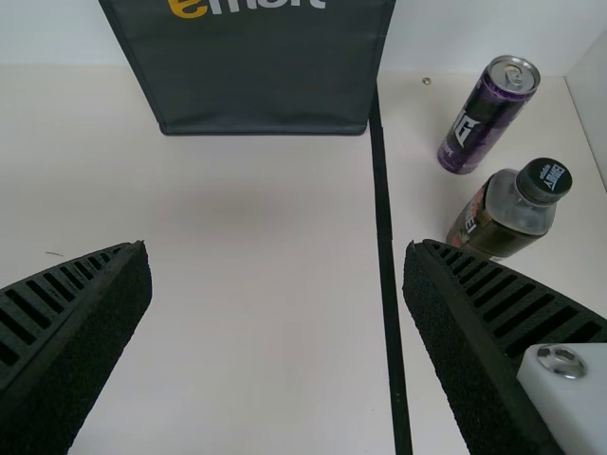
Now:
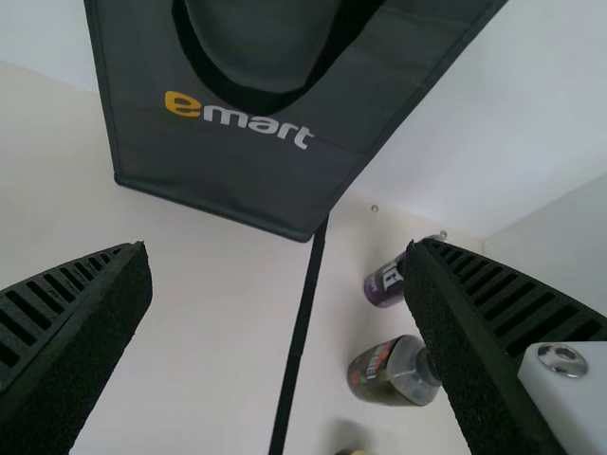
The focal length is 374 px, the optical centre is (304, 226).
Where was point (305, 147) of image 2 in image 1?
[324, 5]
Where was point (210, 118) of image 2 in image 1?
[218, 10]
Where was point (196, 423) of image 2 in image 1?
[306, 324]
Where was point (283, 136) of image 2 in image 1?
[297, 3]
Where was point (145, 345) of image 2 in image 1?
[236, 267]
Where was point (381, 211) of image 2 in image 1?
[434, 82]
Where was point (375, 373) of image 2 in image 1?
[474, 222]
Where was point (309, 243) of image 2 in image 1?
[366, 131]
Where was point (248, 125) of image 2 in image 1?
[258, 3]
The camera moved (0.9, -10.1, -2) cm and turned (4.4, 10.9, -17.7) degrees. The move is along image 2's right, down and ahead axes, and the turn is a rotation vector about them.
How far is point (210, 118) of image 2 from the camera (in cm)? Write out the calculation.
In image 1: (218, 10)
Lens distortion: small
Corrected for the turn = (218, 10) rotated by (-4.4, -10.9, 17.7) degrees = (213, 11)
Parallax in y = 11 − 118 = -107 px
Pixels from centre = 11 − 226 = -215 px
Depth = (focal length × move down − pixels from centre × move ahead) ÷ parallax = (374 × (-10.1) − (-215) × (-2)) ÷ (-107) = (-3777.4 − 430) ÷ (-107) = -4207.4 ÷ (-107) = 39.3 cm
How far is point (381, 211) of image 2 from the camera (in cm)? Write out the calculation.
In image 1: (434, 82)
Lens distortion: small
Corrected for the turn = (434, 82) rotated by (-4.4, -10.9, 17.7) degrees = (387, 152)
Parallax in y = 152 − 211 = -59 px
Pixels from centre = 152 − 226 = -74 px
Depth = (focal length × move down − pixels from centre × move ahead) ÷ parallax = (374 × (-10.1) − (-74) × (-2)) ÷ (-59) = (-3777.4 − 148) ÷ (-59) = -3925.4 ÷ (-59) = 66.5 cm
